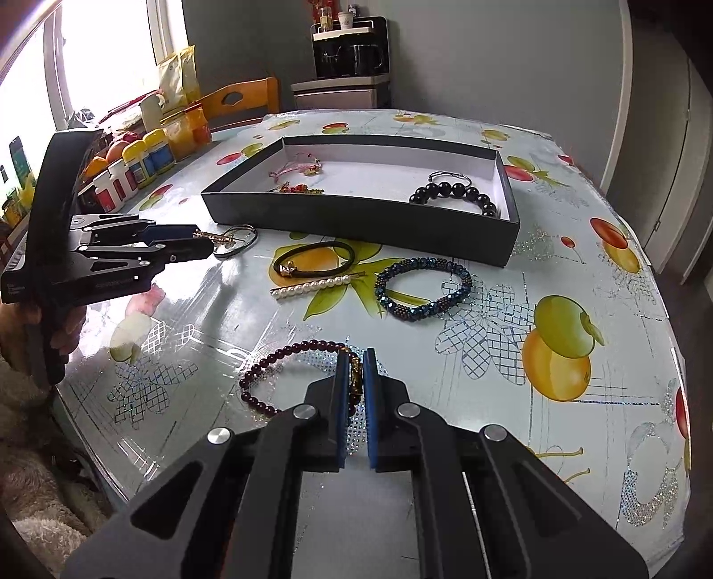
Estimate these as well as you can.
distance from camera to pixel (250, 188) (inches)	12.3
estimated depth of pixel (374, 242) (inches)	8.6
pixel (308, 121) depth (from camera) (inches)	22.1
farthest of pixel (310, 466) and pixel (495, 154)	pixel (495, 154)
farther item, pixel (424, 385) vs pixel (269, 221)	pixel (269, 221)
